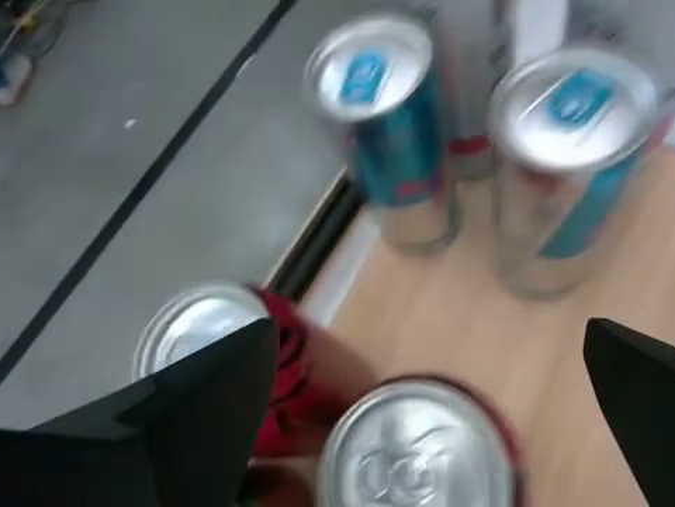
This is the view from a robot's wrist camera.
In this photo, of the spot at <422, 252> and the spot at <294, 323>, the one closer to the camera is the spot at <294, 323>.
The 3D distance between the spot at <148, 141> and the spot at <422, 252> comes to 1677 millimetres.
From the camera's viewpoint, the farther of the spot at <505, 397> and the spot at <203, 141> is the spot at <203, 141>.
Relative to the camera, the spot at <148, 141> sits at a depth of 1730 millimetres.
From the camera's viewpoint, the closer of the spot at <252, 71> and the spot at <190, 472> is the spot at <190, 472>.
